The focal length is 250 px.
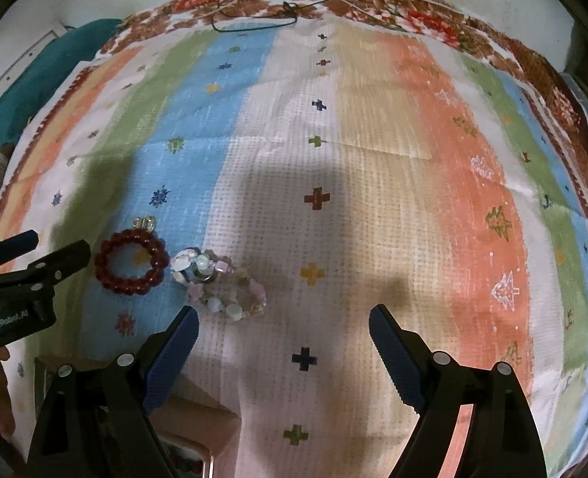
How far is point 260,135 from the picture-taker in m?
0.21

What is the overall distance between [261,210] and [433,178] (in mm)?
156

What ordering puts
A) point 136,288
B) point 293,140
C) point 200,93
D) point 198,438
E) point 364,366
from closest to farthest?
point 198,438 → point 364,366 → point 136,288 → point 293,140 → point 200,93

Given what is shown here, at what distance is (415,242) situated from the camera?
0.560ft

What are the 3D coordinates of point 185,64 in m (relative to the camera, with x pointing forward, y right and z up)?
(0.291, -0.171, 0.283)

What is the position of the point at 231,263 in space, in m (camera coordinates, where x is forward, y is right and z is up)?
(0.167, -0.044, -0.017)

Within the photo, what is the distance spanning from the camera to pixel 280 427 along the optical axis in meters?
0.12

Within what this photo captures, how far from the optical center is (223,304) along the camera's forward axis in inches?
6.09

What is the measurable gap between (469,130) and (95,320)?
0.45m

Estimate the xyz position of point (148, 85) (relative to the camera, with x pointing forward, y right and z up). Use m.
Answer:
(0.276, -0.225, 0.243)

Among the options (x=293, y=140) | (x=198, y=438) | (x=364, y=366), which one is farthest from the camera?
(x=293, y=140)

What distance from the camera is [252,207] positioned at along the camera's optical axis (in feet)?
0.60

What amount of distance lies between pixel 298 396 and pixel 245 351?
45 millimetres

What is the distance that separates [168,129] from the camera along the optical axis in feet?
0.74

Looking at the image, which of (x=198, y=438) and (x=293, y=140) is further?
(x=293, y=140)

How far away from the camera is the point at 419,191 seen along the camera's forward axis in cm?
18.7

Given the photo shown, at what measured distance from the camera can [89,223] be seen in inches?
7.30

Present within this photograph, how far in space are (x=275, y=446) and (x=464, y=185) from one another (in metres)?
0.27

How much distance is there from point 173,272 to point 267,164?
0.11 m

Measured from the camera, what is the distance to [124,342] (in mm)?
145

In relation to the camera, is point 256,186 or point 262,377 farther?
point 256,186

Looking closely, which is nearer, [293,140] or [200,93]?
[293,140]

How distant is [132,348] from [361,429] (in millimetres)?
174
